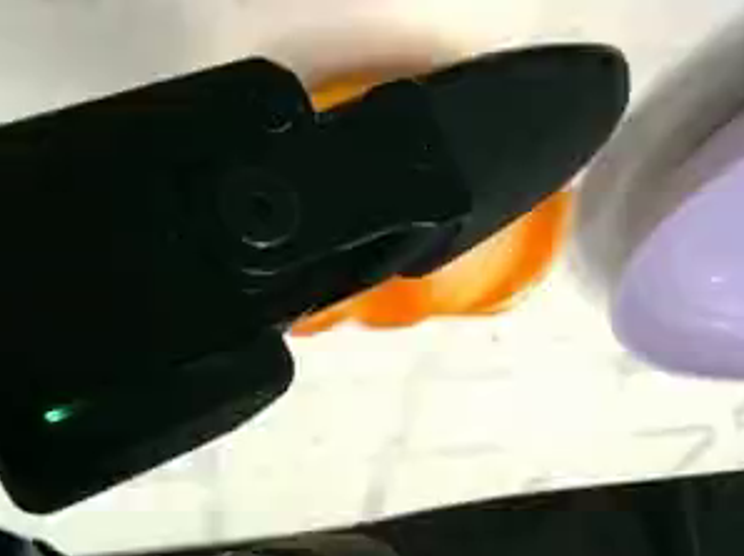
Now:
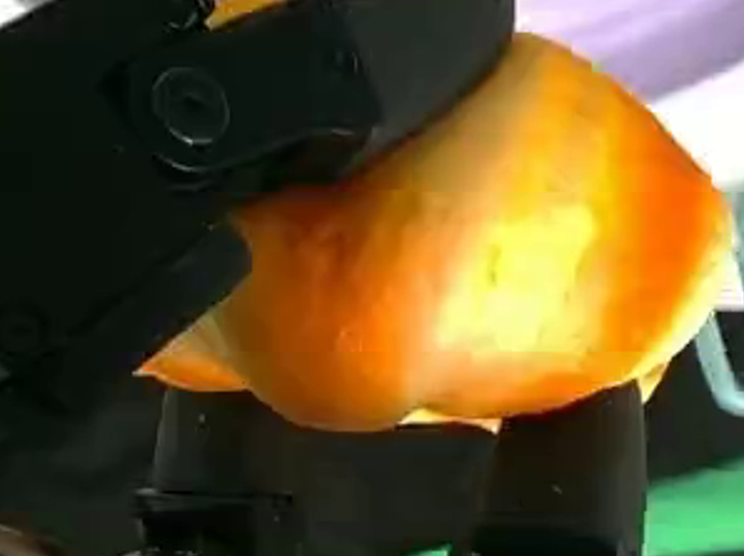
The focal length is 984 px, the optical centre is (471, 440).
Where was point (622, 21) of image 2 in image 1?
out of view
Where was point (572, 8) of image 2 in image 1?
out of view
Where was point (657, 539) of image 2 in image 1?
out of view
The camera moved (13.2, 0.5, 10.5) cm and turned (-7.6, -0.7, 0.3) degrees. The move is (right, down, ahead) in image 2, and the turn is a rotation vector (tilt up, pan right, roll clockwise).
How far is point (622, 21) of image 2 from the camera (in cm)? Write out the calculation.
Match in image 1: out of view, so can't triangulate
Depth by eye ≈ 24.9 cm
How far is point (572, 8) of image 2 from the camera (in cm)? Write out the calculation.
Match in image 1: out of view, so can't triangulate
Depth by eye ≈ 24.5 cm
